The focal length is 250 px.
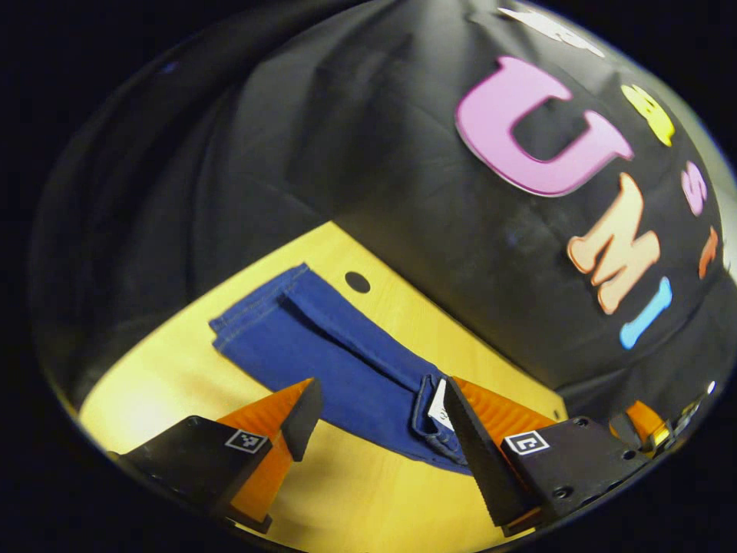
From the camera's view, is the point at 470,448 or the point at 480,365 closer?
the point at 470,448

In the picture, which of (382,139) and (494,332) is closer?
(382,139)

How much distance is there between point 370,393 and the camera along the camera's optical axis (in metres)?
0.28

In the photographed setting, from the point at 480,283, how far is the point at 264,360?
17.95 inches

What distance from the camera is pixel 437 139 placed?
0.36 m

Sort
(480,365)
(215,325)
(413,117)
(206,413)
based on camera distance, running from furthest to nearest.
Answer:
1. (480,365)
2. (413,117)
3. (215,325)
4. (206,413)

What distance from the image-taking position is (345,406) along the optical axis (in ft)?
0.79

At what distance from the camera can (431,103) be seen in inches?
12.70

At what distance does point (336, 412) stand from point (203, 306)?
7.96 inches

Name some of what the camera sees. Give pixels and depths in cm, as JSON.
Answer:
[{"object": "black cloth wall", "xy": [434, 253], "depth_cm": 50.3}]

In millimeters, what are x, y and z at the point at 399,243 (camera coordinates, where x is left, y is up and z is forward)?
(-66, 81, 517)

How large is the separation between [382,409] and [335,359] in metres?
0.10

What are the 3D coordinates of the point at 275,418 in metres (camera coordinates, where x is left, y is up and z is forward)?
(0.043, -0.071, 0.087)

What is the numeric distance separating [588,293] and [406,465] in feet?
1.80

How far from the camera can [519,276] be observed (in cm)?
45.4

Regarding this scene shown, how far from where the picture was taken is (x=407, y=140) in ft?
1.26

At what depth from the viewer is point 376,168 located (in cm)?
43.7

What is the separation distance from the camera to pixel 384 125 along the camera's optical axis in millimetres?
377
